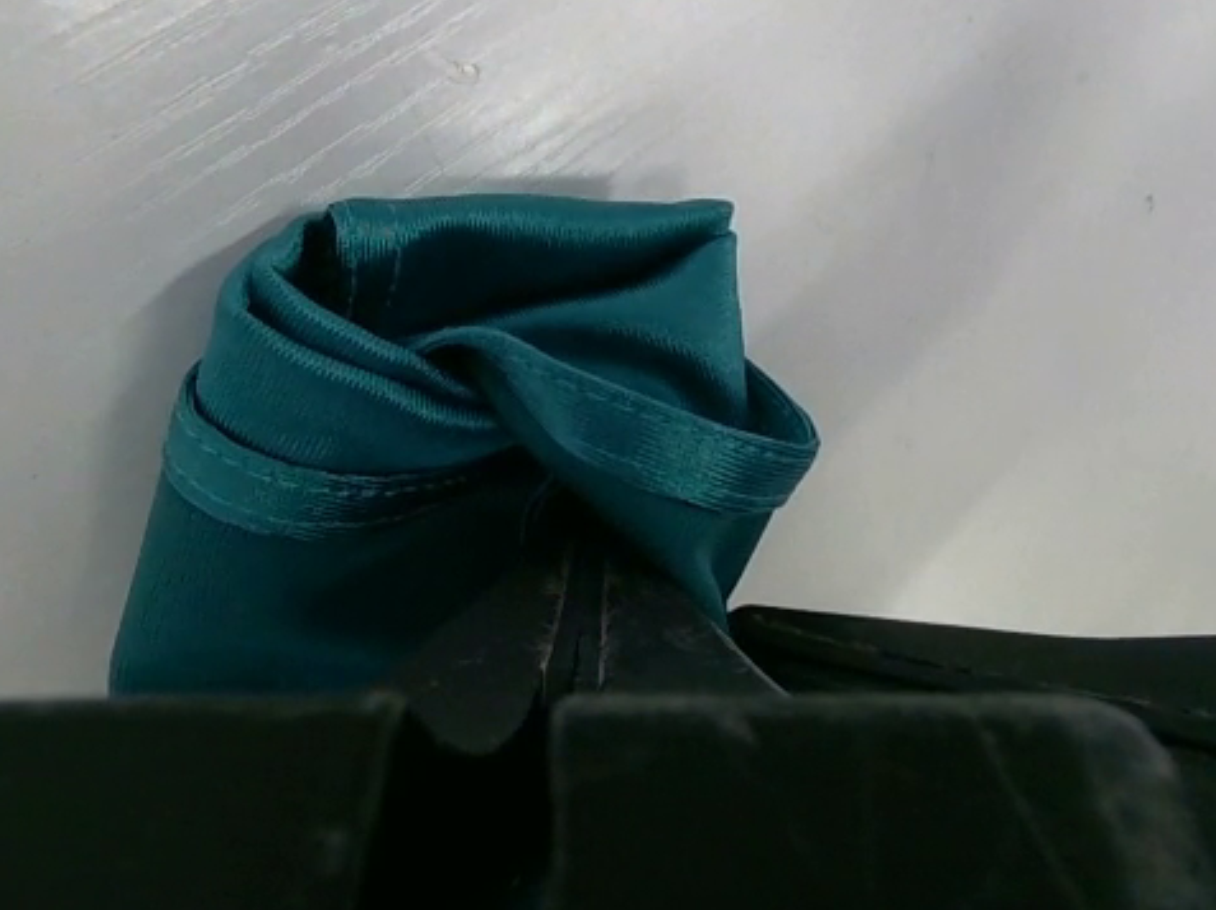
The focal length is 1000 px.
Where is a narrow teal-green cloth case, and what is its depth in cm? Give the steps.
Pixel: (421, 365)
Endpoints: (166, 444), (814, 444)
Size in the image = 814 - 166 = 648 px
True size ≈ 7.1 cm
Depth = focal length · true size / size in the image = 1000 · 7.1 / 648 = 11.0 cm
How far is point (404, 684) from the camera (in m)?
0.079
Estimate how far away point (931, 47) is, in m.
0.175
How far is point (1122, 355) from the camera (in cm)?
24.5
